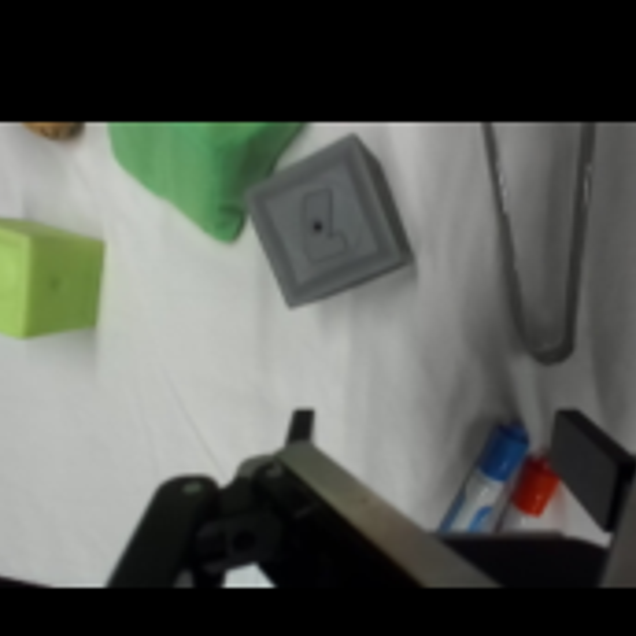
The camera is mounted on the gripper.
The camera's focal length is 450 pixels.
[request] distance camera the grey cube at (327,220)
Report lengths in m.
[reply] Around 0.194m
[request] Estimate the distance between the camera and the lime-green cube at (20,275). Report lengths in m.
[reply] Around 0.244m
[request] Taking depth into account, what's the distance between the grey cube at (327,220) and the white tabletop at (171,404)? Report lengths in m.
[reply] Around 0.167m
